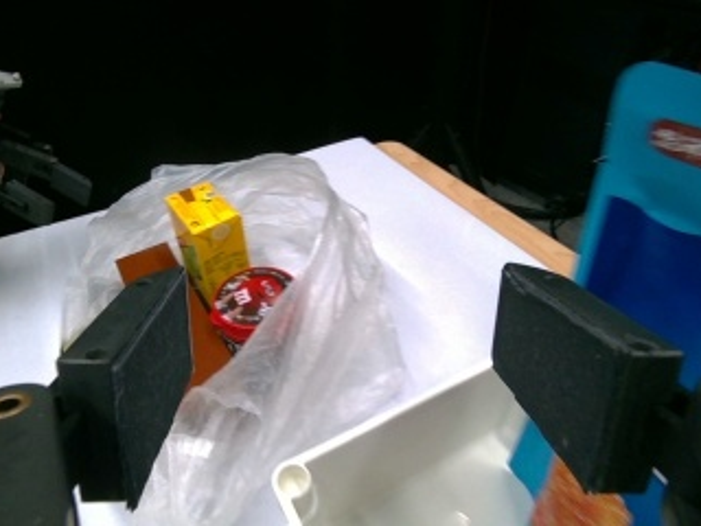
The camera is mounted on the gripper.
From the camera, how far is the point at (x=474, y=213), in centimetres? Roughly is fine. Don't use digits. fifty-eight centimetres
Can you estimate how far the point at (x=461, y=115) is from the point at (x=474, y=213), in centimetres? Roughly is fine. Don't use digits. one hundred fifteen centimetres
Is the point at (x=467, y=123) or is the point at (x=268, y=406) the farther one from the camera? the point at (x=467, y=123)
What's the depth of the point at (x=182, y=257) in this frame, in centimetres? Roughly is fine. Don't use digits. forty-two centimetres
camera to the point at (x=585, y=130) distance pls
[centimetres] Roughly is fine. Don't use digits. one hundred fifty-eight centimetres
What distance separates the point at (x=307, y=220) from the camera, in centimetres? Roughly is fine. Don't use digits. forty-seven centimetres
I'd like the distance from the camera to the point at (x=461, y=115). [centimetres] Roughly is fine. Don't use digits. one hundred sixty-two centimetres
